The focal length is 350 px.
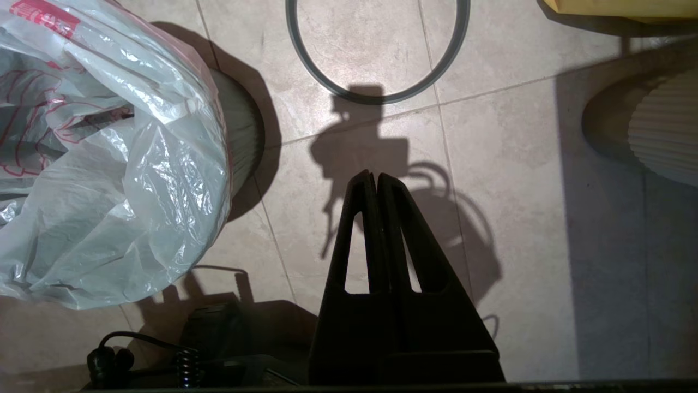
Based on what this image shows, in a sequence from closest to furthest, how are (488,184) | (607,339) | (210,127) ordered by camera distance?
1. (210,127)
2. (488,184)
3. (607,339)

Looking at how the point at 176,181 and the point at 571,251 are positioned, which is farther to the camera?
the point at 571,251

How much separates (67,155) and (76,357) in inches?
19.46

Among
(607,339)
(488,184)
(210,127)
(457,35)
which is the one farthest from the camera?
(607,339)

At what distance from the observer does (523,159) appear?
55.4cm

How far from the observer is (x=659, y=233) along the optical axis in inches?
23.20

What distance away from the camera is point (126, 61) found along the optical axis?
0.794 ft

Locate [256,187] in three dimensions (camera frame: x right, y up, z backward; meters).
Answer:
(-0.151, 0.017, -0.564)

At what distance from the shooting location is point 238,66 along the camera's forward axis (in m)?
0.51

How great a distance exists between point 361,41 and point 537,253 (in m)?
0.45

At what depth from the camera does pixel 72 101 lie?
328 mm

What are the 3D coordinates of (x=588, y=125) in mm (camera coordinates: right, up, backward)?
(358, 109, -526)

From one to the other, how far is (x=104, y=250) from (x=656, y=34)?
29.70 inches

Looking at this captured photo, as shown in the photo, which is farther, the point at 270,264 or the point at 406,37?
the point at 270,264

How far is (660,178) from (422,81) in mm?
421

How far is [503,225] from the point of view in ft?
1.92

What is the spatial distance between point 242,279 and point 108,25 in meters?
0.45

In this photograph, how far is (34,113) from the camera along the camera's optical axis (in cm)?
34.7

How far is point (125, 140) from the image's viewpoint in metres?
0.42

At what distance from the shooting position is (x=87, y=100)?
1.076 feet

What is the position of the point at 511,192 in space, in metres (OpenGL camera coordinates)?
(0.260, 0.009, -0.569)

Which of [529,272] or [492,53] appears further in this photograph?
[529,272]

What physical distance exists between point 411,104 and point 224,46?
0.29m
